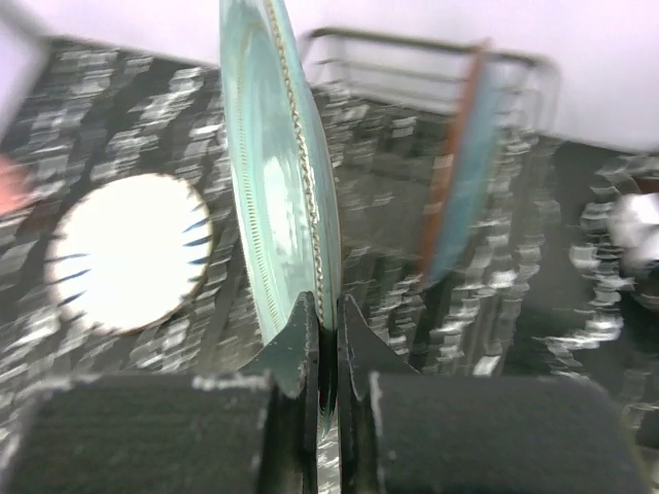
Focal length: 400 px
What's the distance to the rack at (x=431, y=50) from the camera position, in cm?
41.5
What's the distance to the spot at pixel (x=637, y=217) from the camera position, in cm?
38.0
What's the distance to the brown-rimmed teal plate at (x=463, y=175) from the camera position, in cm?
26.3
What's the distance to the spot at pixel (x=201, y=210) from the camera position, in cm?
50.4
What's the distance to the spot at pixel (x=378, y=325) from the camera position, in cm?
43.9
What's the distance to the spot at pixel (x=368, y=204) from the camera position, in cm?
48.0
